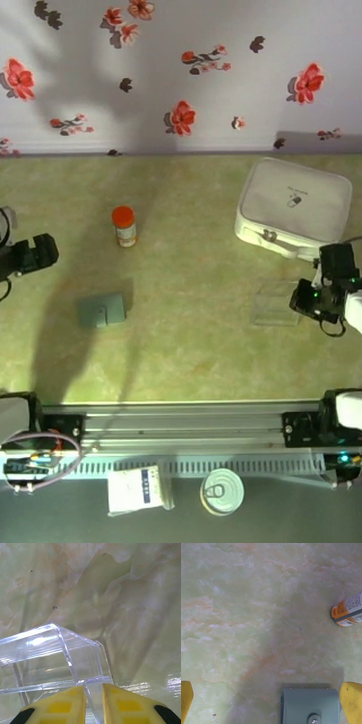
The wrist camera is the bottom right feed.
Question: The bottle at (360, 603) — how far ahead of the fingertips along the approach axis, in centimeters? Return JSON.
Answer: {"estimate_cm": 16.8}

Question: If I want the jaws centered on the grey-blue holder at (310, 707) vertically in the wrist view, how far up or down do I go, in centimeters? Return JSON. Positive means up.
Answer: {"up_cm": -15.8}

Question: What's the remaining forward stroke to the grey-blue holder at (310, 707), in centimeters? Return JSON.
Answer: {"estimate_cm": 8.9}

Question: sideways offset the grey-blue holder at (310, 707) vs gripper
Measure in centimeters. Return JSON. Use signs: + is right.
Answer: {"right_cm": 7.6}

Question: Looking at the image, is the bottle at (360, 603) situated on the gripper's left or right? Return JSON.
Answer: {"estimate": "right"}

